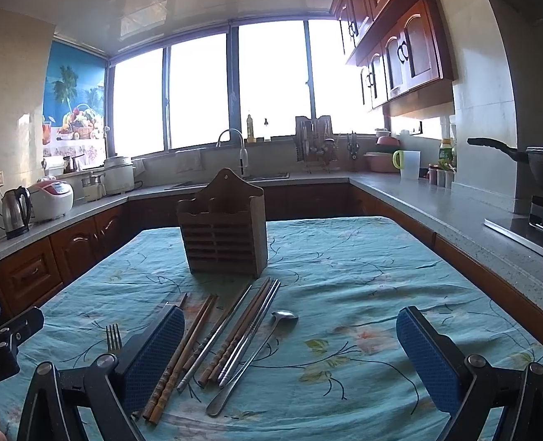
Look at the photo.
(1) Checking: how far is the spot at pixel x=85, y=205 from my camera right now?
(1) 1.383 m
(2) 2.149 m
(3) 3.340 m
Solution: (1)
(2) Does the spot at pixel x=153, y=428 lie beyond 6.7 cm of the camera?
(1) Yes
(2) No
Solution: (1)
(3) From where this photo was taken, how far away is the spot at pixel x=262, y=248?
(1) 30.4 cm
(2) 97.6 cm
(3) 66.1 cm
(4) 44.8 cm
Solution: (4)
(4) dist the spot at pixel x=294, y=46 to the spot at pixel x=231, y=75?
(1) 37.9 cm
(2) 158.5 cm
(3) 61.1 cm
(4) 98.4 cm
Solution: (3)
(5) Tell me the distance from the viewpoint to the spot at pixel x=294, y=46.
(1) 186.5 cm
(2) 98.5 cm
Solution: (1)
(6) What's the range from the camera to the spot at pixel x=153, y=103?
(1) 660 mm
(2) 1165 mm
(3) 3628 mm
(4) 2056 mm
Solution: (4)
